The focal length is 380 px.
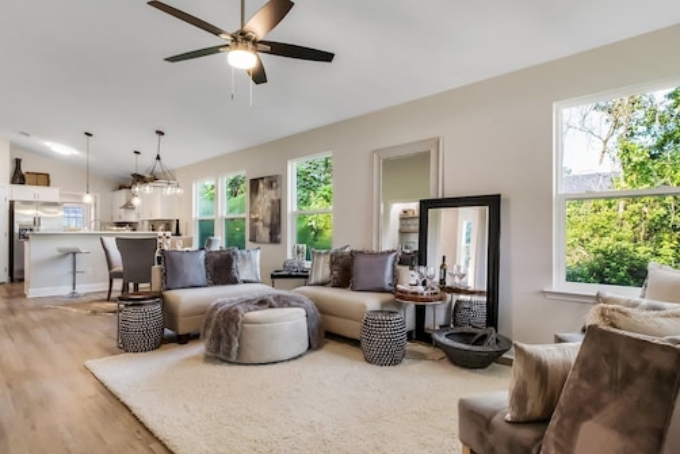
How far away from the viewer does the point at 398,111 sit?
4579 mm

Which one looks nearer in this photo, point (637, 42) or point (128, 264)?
point (637, 42)

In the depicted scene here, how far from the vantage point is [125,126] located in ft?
21.2

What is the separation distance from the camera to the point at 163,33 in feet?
12.4

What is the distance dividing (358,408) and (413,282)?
162 cm

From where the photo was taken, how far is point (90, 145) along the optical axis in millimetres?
7864

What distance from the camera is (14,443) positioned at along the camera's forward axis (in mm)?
1944

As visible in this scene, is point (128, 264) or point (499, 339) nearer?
point (499, 339)

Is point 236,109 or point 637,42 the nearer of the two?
point 637,42

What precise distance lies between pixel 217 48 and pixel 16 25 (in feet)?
9.27

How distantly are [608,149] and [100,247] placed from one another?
7.93m

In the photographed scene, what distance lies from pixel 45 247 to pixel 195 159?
3.10 m

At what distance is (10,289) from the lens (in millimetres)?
7167

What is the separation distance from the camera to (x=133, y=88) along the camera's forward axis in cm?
503

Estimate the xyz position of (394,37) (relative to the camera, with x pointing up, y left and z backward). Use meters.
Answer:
(1.62, -0.46, -3.39)

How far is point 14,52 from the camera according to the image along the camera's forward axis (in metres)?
4.41

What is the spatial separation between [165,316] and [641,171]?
4506 millimetres

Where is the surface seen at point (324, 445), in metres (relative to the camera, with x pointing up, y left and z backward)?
(-1.16, 0.09, -2.00)

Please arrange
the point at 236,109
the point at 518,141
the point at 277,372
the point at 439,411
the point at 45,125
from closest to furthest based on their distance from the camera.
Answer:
the point at 439,411, the point at 277,372, the point at 518,141, the point at 236,109, the point at 45,125

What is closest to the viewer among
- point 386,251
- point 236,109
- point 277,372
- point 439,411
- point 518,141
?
point 439,411

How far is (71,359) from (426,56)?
419cm

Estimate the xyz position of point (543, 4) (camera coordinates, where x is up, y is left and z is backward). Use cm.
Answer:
(156, -143, -282)

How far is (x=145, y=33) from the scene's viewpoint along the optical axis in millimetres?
3811
